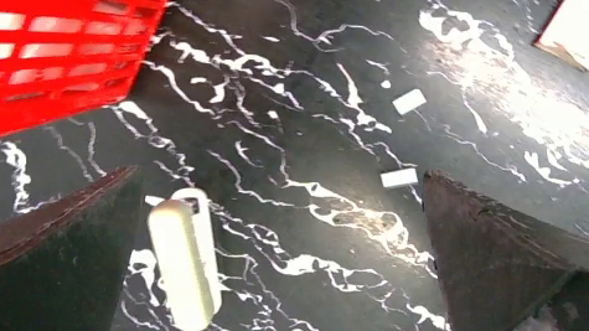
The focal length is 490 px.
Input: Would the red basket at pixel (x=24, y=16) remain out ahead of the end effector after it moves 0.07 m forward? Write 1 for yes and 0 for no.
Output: 1
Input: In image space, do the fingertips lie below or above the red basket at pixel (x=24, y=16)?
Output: Below.
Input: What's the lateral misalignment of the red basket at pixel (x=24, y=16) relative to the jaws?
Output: Left 12.6 cm.
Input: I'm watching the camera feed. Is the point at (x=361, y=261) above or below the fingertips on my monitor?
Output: Below.
